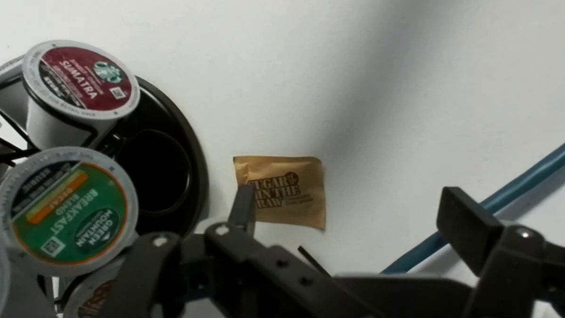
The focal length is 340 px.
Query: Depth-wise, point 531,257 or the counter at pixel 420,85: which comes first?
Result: point 531,257
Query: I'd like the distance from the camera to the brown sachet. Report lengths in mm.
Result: approximately 236 mm
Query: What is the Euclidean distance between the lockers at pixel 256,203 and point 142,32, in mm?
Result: I can't find the lockers in this picture.
